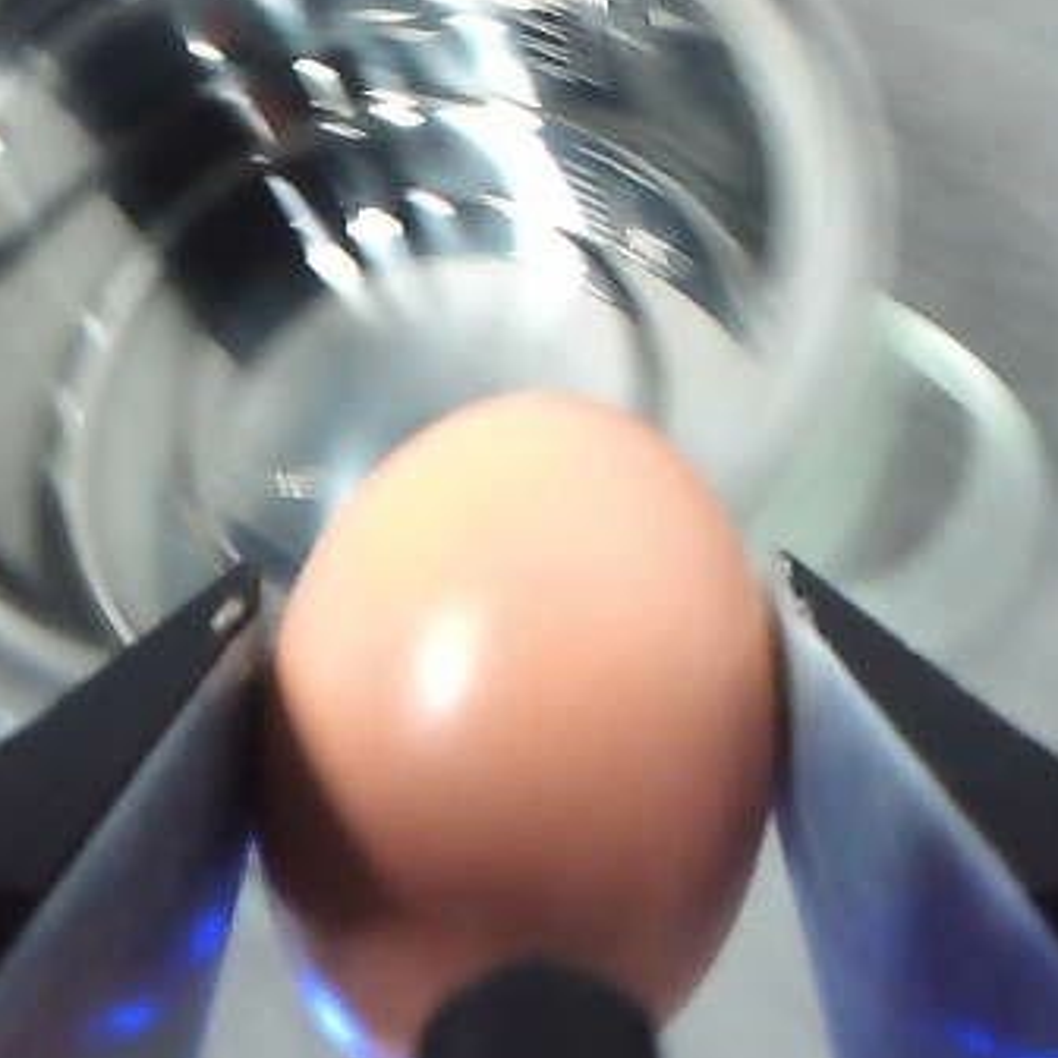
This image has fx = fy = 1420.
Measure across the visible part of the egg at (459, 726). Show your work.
Physical size: about 4.1 cm
Opposite edges: (258, 757), (778, 677)
Apparent size = sqrt((778 - 258)^2 + (757 - 677)^2) = 526 px
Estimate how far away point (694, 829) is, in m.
0.10
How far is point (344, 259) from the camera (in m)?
0.43
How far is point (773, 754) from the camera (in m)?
0.11
